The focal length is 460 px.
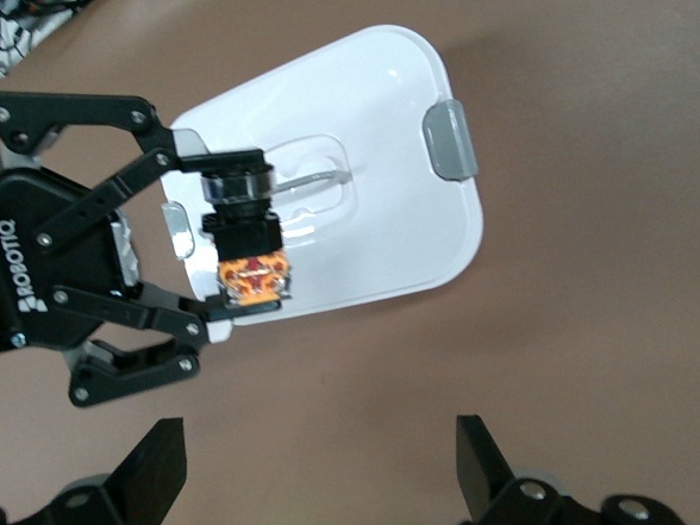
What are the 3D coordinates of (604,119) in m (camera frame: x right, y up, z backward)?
(0.264, 0.149, -0.473)

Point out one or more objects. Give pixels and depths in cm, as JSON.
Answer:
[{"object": "switch", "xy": [252, 270], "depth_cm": 22.4}, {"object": "lid", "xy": [374, 208], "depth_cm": 42.3}]

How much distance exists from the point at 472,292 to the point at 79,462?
850mm

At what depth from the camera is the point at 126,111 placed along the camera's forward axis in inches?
7.99

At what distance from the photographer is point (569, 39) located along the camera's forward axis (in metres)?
0.47

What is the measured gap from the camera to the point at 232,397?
72.8cm

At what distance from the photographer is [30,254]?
0.21m

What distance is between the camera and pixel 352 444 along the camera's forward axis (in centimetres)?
65.3

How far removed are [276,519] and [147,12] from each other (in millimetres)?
805

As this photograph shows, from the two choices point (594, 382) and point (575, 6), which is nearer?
point (575, 6)

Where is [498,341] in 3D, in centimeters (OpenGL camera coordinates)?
(17.7, -9.4, -55.1)

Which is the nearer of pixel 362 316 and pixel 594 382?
pixel 594 382

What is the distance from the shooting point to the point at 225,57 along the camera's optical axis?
637mm

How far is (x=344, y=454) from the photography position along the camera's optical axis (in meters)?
0.66

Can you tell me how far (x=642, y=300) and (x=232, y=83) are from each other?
0.58m

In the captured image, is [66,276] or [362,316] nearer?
[66,276]

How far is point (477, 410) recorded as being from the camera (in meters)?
0.57

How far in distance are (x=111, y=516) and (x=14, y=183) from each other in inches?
6.69
